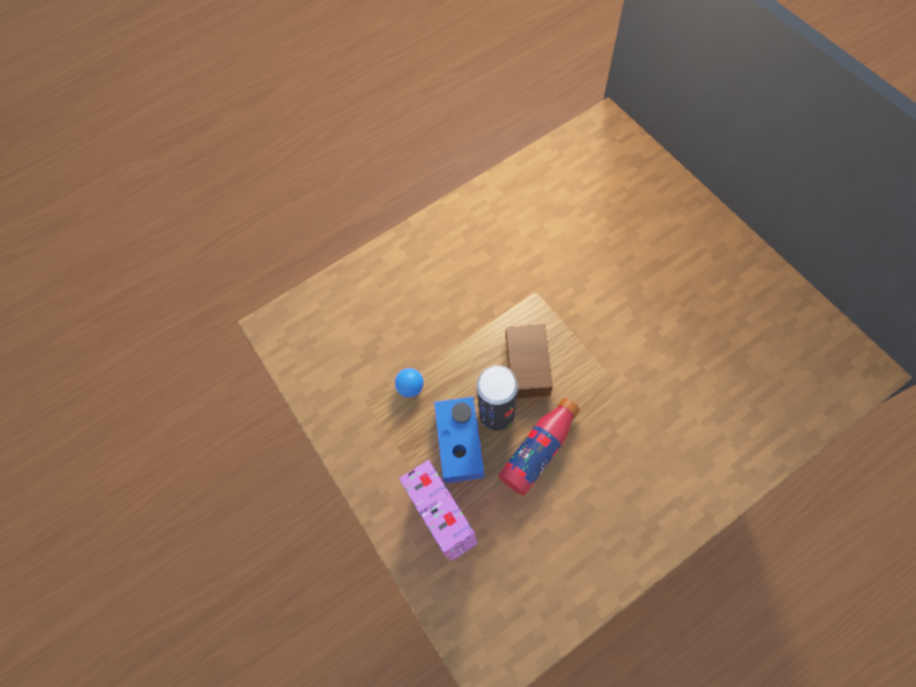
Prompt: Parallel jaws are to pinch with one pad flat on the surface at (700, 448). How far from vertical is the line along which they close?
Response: 0°.

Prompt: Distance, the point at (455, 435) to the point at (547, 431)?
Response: 127 mm.

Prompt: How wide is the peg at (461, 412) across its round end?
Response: 28 mm.

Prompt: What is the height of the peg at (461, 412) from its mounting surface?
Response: 8 mm.

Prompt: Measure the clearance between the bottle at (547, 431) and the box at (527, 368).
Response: 18 mm.

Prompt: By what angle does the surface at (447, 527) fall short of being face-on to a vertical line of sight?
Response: 0°.

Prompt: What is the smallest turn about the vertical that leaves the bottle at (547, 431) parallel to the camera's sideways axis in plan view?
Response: 52°.

